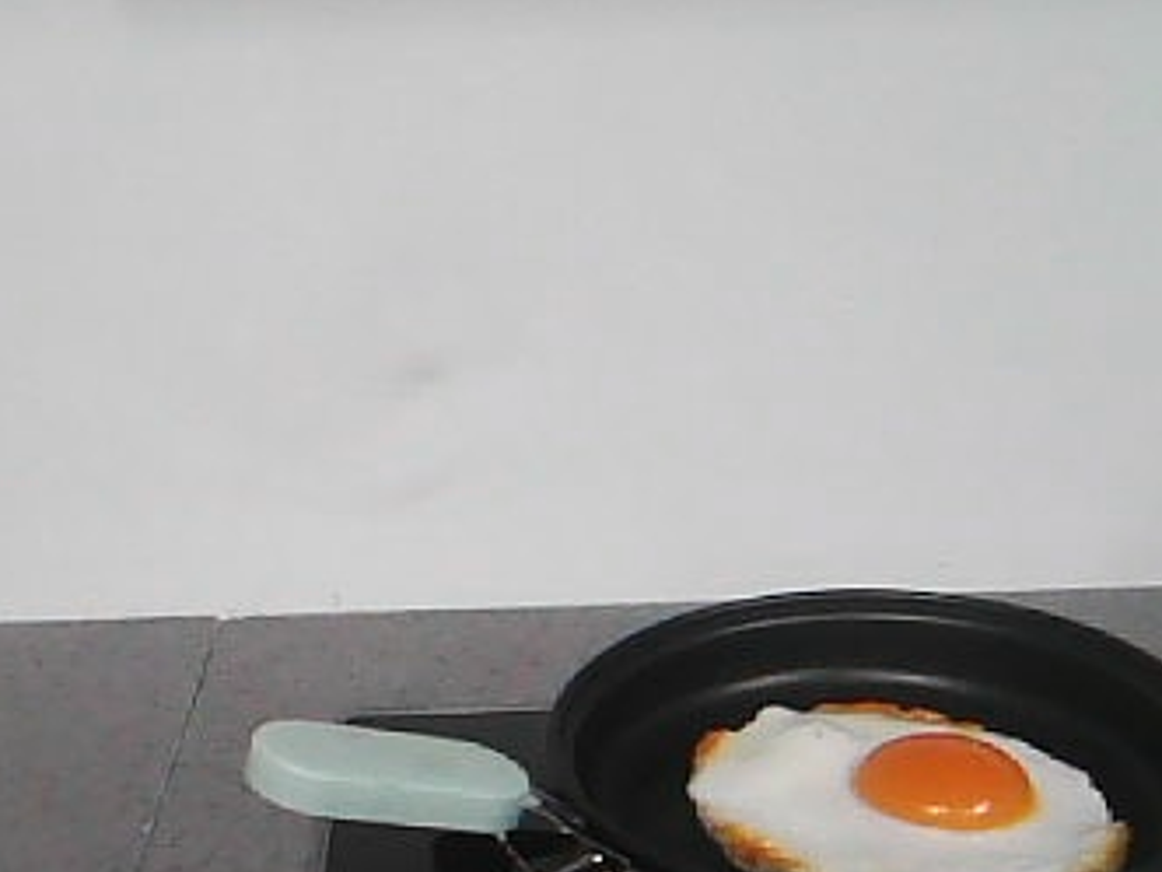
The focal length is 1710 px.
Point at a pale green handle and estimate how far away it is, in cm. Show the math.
Pixel: (323, 768)
Opposite edges: (246, 762), (528, 790)
Apparent span = sqrt((528 - 246)^2 + (790 - 762)^2) = 283 px
True span: about 6.4 cm
Distance = focal length * true span / apparent span = 1710 * 6.4 / 283 = 38.7 cm
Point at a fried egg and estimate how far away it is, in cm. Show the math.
Pixel: (845, 800)
Opposite edges: (694, 803), (1104, 803)
Apparent span = 1104 - 694 = 410 px
True span: about 10.0 cm
Distance = focal length * true span / apparent span = 1710 * 10.0 / 410 = 41.7 cm
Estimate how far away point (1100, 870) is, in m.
0.396
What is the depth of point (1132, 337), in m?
0.675
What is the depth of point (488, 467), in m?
0.697
